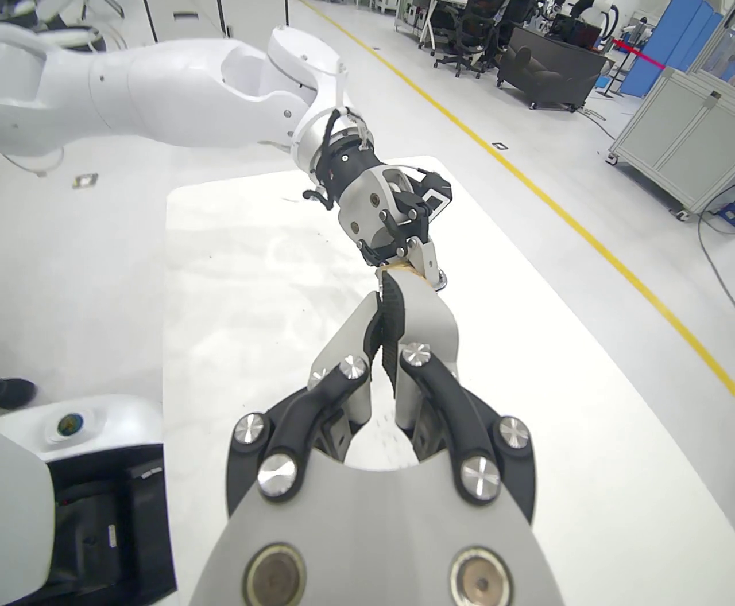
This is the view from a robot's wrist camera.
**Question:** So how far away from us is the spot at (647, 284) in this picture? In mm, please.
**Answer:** Approximately 1607 millimeters.

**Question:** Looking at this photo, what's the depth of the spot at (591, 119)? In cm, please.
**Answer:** That's 335.1 centimeters.

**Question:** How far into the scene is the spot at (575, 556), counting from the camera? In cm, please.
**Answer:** Depth: 26.0 centimeters.

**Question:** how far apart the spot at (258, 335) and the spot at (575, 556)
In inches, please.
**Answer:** About 17.5 inches, straight-line.

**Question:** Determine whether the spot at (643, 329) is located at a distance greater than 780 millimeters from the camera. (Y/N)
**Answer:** Y

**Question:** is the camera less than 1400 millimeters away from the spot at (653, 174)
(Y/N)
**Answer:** N

